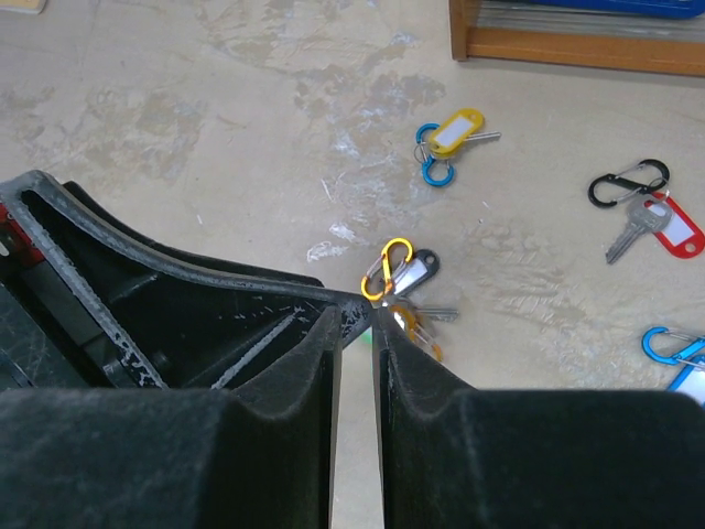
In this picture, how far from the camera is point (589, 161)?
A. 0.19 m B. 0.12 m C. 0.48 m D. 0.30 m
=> D
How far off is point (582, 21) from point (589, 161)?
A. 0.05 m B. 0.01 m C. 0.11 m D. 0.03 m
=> C
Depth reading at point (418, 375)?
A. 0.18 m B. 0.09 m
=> B
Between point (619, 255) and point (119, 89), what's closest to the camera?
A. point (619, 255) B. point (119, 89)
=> A
